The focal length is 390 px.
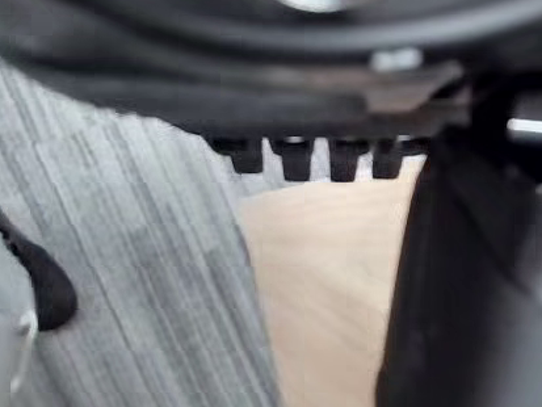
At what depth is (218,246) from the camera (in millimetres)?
600

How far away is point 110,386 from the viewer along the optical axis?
21.89 inches

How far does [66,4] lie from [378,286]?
0.767 ft

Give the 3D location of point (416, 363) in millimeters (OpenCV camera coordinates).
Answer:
(20, 22, 53)

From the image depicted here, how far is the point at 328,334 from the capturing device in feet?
1.177

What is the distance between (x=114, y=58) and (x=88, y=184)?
1.797 feet

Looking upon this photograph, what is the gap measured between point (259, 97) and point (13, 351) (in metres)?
0.334

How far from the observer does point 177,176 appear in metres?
0.587

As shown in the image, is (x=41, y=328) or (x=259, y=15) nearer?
(x=259, y=15)

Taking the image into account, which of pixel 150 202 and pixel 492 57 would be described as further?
pixel 150 202

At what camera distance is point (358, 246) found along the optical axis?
25.6 centimetres

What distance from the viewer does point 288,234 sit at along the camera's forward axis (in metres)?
0.399

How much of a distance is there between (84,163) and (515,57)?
1.906ft

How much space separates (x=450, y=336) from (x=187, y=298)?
1.868 ft

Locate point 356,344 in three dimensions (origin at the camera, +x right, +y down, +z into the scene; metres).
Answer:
(0.068, 0.112, 0.307)

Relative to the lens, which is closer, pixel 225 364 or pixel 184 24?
pixel 184 24

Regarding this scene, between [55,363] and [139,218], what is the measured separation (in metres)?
0.200

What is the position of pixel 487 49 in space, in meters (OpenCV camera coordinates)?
(0.025, -0.018, 0.042)

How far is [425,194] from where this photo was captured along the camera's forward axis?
2.34 inches

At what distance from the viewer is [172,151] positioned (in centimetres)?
58.6

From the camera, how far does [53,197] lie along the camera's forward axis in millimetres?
543
